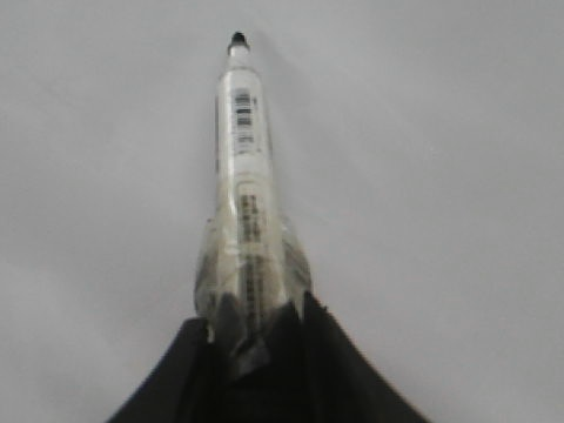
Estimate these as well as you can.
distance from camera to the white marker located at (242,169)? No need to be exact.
~201mm
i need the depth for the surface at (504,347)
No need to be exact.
~191mm
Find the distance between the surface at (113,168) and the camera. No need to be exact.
~243mm
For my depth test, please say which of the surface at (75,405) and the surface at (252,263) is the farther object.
The surface at (75,405)
